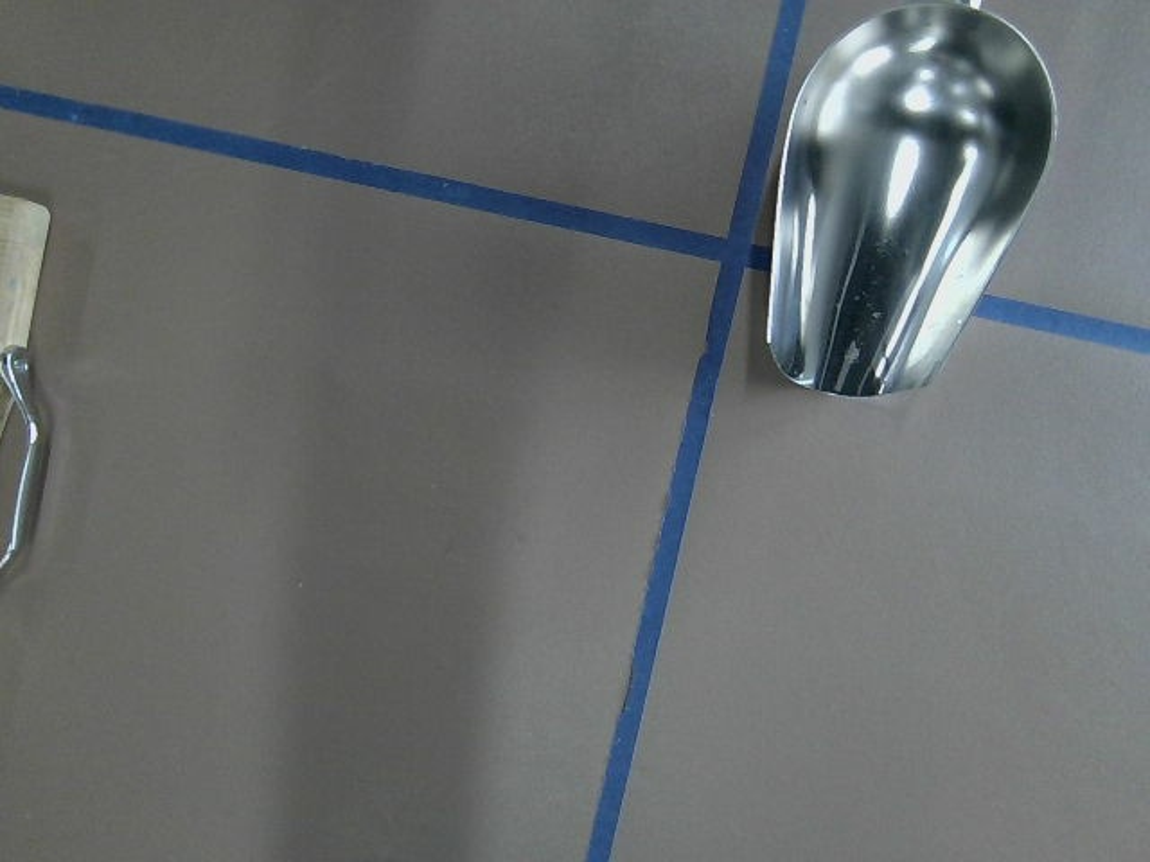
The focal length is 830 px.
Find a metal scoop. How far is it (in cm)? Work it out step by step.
Pixel: (910, 198)
Endpoints: (780, 171), (1018, 227)
Size in the image = √((1018 - 780)² + (227 - 171)²) = 244 px
True size ≈ 9.3 cm
Distance from the camera = focal length · true size / size in the image = 830 · 9.3 / 244 = 31.6 cm
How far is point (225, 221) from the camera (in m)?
0.355
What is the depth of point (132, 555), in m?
0.362
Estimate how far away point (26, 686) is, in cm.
36.5
